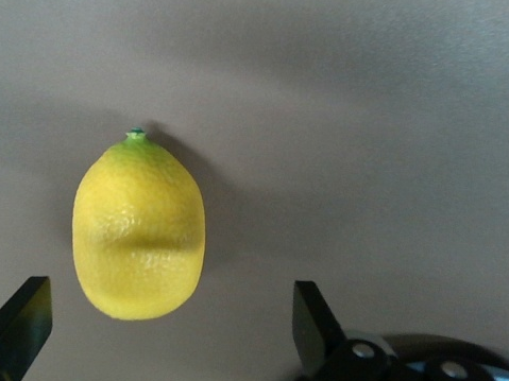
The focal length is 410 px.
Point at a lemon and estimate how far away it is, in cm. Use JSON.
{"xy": [137, 209], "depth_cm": 17.1}
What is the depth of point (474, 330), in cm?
25.2
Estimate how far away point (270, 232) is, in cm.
23.2
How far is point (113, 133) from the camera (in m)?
0.214
